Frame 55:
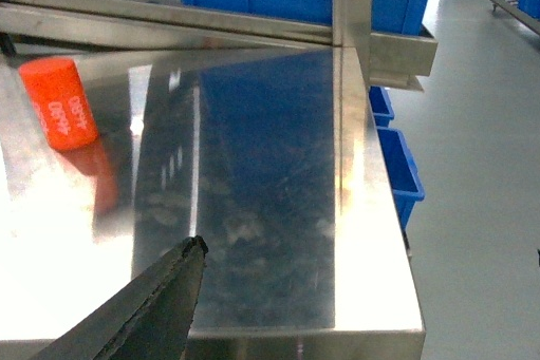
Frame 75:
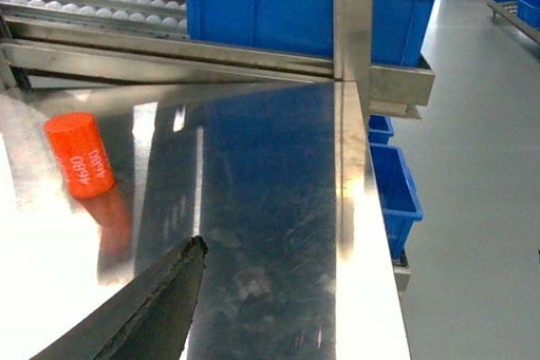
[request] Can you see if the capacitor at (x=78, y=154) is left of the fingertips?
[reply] yes
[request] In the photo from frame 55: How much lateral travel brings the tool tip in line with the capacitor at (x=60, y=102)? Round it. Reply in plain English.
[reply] In the left-right direction, the capacitor at (x=60, y=102) is displaced from the claw by 28 centimetres to the left.
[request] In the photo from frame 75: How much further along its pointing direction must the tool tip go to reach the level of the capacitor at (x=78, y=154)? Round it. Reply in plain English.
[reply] For the fingertips to be even with the capacitor at (x=78, y=154), the arm must advance 30 centimetres.
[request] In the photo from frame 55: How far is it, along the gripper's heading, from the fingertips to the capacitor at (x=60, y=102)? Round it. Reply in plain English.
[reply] Along the gripper's pointing direction, the capacitor at (x=60, y=102) lies ahead of the fingertips by 30 centimetres.
